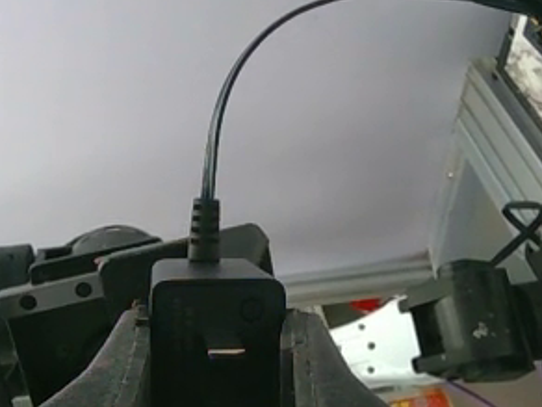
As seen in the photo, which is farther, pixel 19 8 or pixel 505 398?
pixel 505 398

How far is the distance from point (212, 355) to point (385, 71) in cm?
64.5

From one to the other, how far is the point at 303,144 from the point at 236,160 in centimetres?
7.4

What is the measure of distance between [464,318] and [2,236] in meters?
0.522

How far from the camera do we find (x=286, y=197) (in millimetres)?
840

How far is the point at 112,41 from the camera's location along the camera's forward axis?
2.190ft

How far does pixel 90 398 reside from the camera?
10.1 centimetres

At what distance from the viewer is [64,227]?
81.2 cm

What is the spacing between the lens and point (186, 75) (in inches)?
27.80

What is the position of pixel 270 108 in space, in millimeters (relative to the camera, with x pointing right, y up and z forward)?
(-1, 96, 751)

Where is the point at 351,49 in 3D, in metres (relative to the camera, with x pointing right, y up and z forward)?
(0.079, 0.151, 0.720)

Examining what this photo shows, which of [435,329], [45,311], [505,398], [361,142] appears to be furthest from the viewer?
[361,142]

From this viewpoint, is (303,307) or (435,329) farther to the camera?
(303,307)

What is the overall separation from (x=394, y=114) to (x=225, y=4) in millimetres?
229

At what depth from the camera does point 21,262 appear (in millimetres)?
342

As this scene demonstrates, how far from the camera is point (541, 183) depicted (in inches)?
25.33

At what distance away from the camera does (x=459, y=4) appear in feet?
2.316

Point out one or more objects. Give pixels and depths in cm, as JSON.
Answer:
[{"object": "black plug", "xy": [216, 367], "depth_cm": 13.4}]
